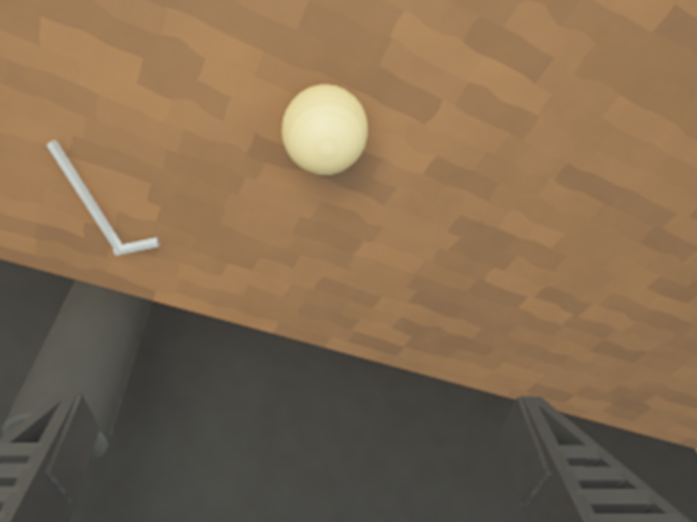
nearer the camera, the ball located at (325, 129) or the spot at (417, 307): The ball located at (325, 129).
d(the ball located at (325, 129), the spot at (417, 307)): 180 millimeters.
the spot at (55, 295) farther than the spot at (465, 88) by: 420 millimeters.
the hex key located at (94, 206) camera distance: 279 millimeters.
d(the hex key located at (94, 206), the spot at (55, 295)): 501 millimeters.
larger camera distance the spot at (417, 78) or the spot at (449, 264): The spot at (449, 264).
nearer to lens (the spot at (297, 142) / the spot at (280, 205)): The spot at (297, 142).
